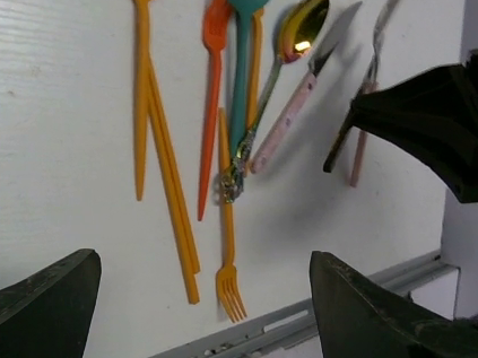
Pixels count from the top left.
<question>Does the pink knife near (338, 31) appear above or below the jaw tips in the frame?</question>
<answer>The pink knife near (338, 31) appears above the jaw tips in the frame.</answer>
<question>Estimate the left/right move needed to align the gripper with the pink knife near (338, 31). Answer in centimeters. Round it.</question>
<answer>12 cm right or so.</answer>
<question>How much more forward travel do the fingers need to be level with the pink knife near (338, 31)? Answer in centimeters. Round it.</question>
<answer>About 34 cm along the axis.</answer>
